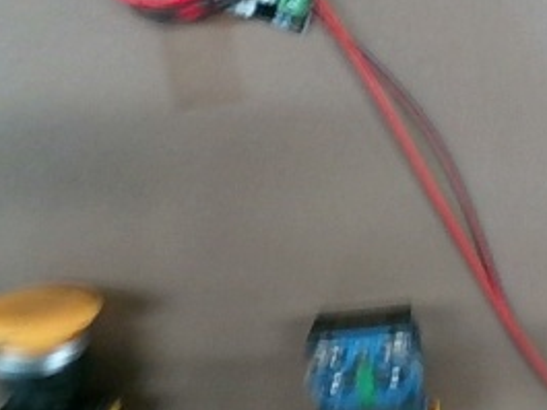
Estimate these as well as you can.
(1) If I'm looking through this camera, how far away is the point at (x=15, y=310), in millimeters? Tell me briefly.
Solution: The distance between the lens and the point at (x=15, y=310) is 267 millimeters.
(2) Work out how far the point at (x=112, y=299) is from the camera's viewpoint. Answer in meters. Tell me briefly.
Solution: In camera coordinates, the point at (x=112, y=299) has a depth of 0.282 meters.
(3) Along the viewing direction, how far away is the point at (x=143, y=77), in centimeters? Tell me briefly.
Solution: The camera sees the point at (x=143, y=77) at a depth of 26.5 centimeters.
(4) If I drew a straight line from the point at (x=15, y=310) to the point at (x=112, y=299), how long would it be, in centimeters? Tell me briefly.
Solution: The 3D distance between the point at (x=15, y=310) and the point at (x=112, y=299) comes to 3.2 centimeters.
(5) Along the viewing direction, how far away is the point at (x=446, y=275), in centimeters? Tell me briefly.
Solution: Measured from the camera, the point at (x=446, y=275) is 26.2 centimeters away.
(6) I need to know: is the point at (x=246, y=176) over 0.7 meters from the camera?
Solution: no
